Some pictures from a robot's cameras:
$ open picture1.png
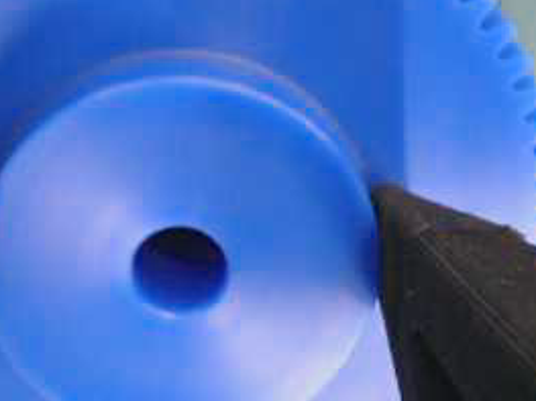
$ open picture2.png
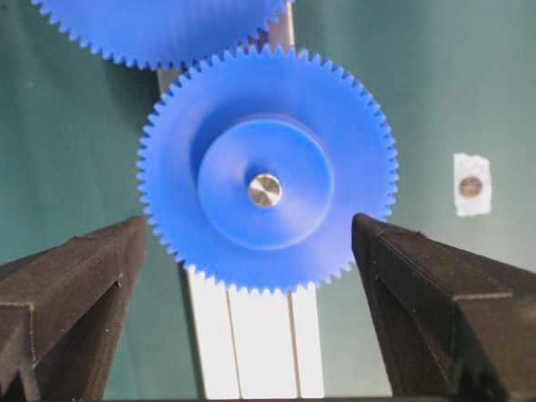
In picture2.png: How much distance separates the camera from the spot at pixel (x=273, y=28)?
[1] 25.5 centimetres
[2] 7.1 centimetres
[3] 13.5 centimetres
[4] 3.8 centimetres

1

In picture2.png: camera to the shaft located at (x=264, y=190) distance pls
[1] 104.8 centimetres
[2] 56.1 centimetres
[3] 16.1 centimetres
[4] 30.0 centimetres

3

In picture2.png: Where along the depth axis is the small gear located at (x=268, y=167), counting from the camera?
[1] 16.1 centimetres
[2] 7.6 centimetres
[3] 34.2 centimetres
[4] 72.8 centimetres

1

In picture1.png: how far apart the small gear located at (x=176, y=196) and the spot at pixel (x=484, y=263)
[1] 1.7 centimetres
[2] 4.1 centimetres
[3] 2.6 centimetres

2

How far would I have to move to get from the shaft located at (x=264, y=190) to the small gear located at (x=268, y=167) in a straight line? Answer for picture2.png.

0.6 centimetres

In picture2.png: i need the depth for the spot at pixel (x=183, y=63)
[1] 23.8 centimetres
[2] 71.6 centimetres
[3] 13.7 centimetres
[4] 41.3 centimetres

1

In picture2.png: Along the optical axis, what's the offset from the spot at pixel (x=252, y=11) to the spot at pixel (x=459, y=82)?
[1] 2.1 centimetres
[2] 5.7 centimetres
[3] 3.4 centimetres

2

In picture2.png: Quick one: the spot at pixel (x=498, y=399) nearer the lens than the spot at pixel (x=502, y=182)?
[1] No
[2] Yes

2

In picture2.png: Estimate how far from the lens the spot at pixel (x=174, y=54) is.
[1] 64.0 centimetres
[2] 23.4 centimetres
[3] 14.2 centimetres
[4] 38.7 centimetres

2

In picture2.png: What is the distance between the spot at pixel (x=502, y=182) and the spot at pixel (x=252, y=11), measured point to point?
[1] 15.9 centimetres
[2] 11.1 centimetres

1

